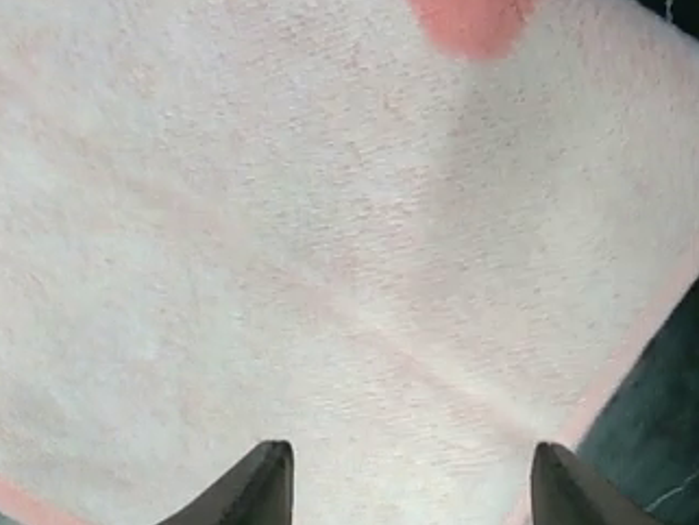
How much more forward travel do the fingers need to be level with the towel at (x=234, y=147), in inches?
4.2 in
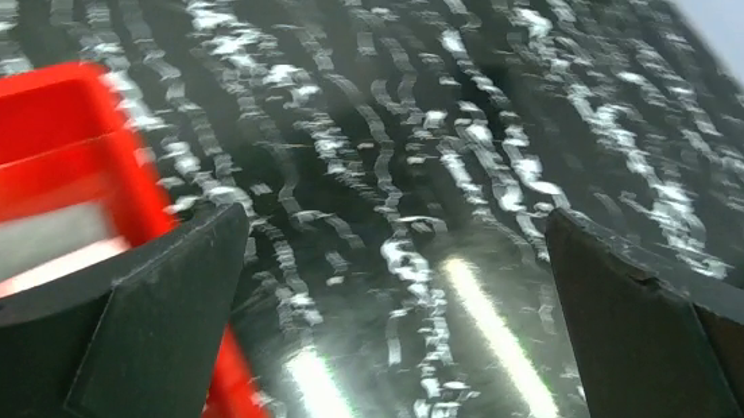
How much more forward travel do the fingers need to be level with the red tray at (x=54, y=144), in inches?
6.6 in
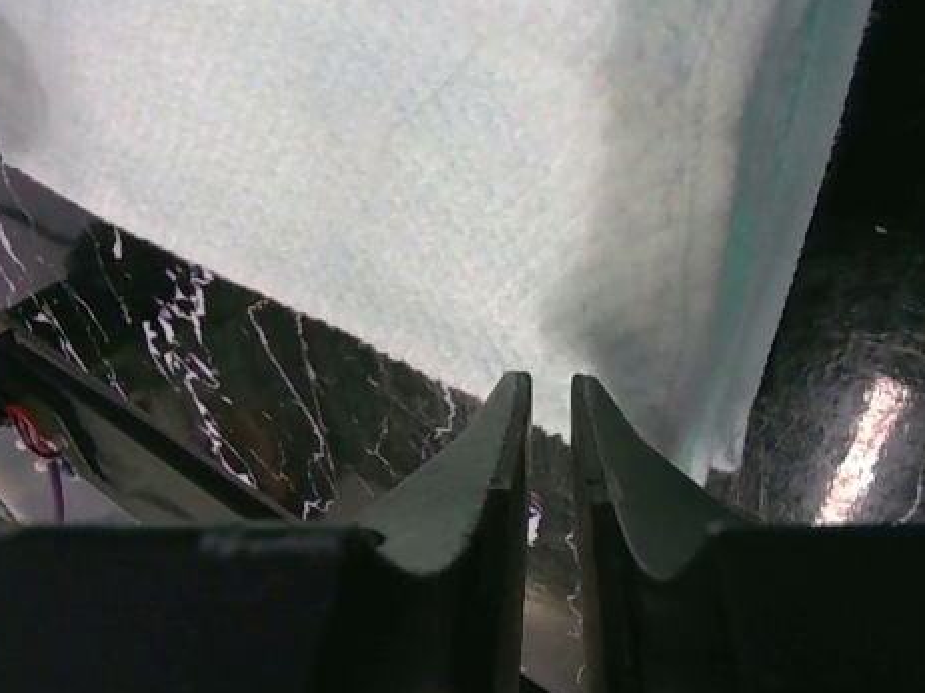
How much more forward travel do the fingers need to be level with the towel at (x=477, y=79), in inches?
1.3 in
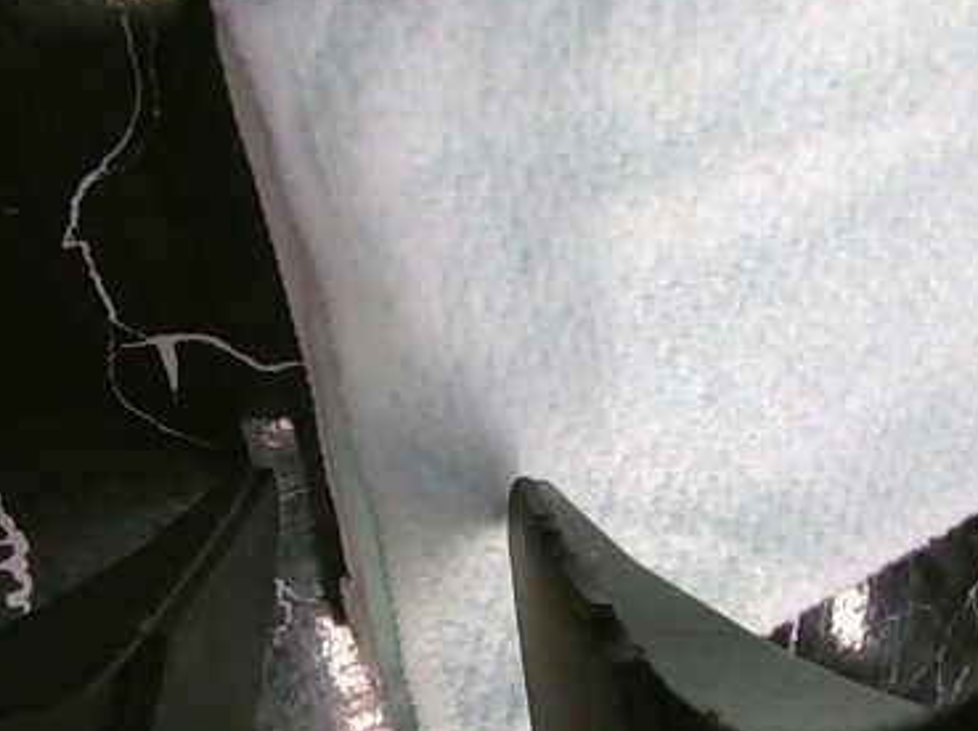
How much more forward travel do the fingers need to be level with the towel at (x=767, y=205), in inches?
1.5 in
